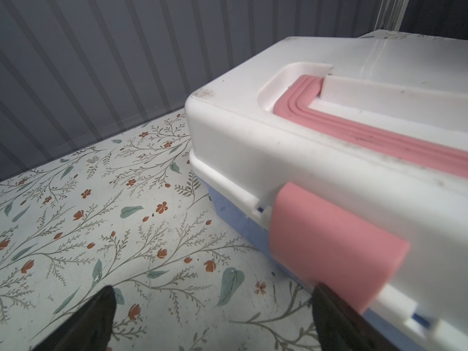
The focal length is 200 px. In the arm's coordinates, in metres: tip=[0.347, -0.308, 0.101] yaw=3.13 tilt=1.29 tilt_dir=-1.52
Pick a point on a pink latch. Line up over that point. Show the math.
Pink latch: pixel (330, 250)
Spot straight below the gripper: (236, 342)
Offset right in the image: about 0.053 m
Offset up in the image: about 0.008 m
Image right, in the arm's axes = (cos(yaw), sin(yaw)) = (cos(3.13), sin(3.13)) = (-1.000, 0.012)
Image up, in the arm's axes = (-sin(yaw), cos(yaw)) = (-0.012, -1.000)
Move = offset right * image right + offset up * image up = 0.053 * (-1.000, 0.012) + 0.008 * (-0.012, -1.000) = (-0.053, -0.007) m
Target = tip + move = (0.347, -0.308) + (-0.053, -0.007) = (0.294, -0.315) m
Length of the move = sqrt((-0.053)^2 + (-0.007)^2) = 0.053 m
Lined up already (within 0.02 m)? 0.053 >= 0.02, so no
